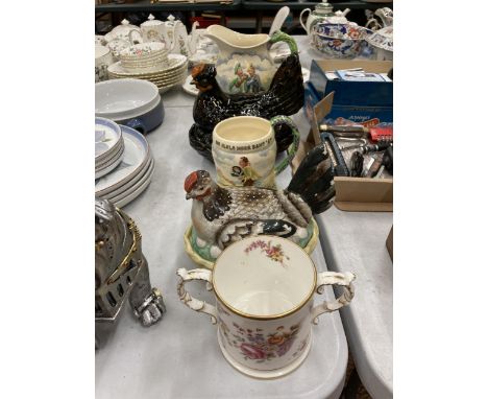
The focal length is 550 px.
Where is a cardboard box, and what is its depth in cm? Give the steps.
Pixel: (350, 186)
Endpoints: (312, 112), (376, 211)
Apparent size = sqrt((376 - 312)**2 + (211 - 112)**2) = 118 px
Physical size ~ 21.8 cm
Distance from the camera = focal length * physical size / apparent size = 550 * 21.8 / 118 = 101.6 cm
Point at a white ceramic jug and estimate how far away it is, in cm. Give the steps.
Pixel: (245, 59)
Endpoints: (217, 59), (296, 52)
Apparent size = sqrt((296 - 217)**2 + (59 - 52)**2) = 79 px
Physical size ~ 16.1 cm
Distance from the camera = focal length * physical size / apparent size = 550 * 16.1 / 79 = 112.1 cm
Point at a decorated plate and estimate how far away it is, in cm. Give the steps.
Pixel: (163, 69)
Endpoints: (108, 72), (186, 61)
Apparent size = sqrt((186 - 108)**2 + (72 - 61)**2) = 79 px
Physical size ~ 19.8 cm
Distance from the camera = focal length * physical size / apparent size = 550 * 19.8 / 79 = 137.8 cm
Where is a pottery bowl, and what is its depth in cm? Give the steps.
Pixel: (130, 103)
Endpoints: (95, 92), (164, 114)
Apparent size = sqrt((164 - 95)**2 + (114 - 92)**2) = 72 px
Physical size ~ 16.5 cm
Distance from the camera = focal length * physical size / apparent size = 550 * 16.5 / 72 = 126.0 cm
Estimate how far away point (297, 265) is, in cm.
79.3
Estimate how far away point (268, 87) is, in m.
1.130
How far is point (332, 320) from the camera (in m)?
0.822
